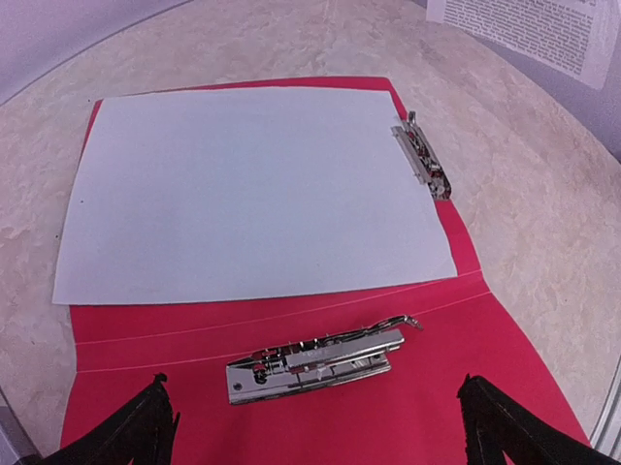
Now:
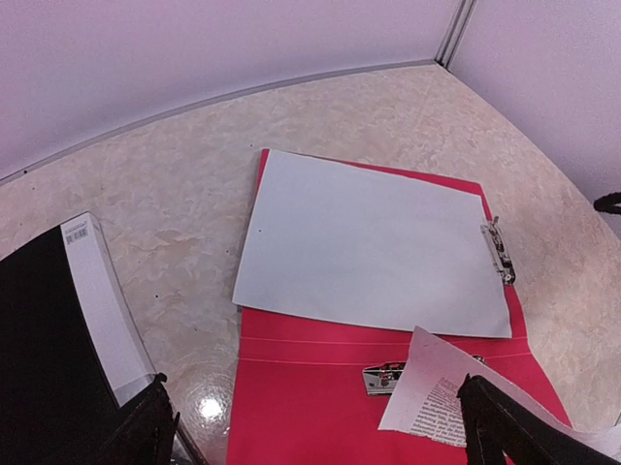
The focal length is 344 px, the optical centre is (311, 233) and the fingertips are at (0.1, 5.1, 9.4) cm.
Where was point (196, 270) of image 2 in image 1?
[28, 269]
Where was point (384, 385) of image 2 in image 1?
[261, 382]
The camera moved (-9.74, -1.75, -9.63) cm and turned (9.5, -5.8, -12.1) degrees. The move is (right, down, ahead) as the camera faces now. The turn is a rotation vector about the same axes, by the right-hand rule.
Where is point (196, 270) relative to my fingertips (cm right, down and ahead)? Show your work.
Same point in image 1: (28, 269)
Lens distortion: too large to triangulate
Depth ≈ 32.3 cm
Right of the camera ≈ -11.3 cm
Down from the camera ≈ 3.7 cm
From the fingertips = (right, down, depth) − fingertips = (-11.3, 3.7, 32.3) − (0.1, 5.1, 9.4) = (-11.4, -1.4, 22.9) cm
Would the fingertips close on that exact spot? no
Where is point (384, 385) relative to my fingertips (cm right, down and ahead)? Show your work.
Same point in image 1: (261, 382)
Lens distortion: too large to triangulate
Depth ≈ 27.2 cm
Right of the camera ≈ 6.3 cm
Down from the camera ≈ 13.1 cm
From the fingertips = (right, down, depth) − fingertips = (6.3, 13.1, 27.2) − (0.1, 5.1, 9.4) = (6.2, 8.0, 17.8) cm
Would the fingertips close on that exact spot? no
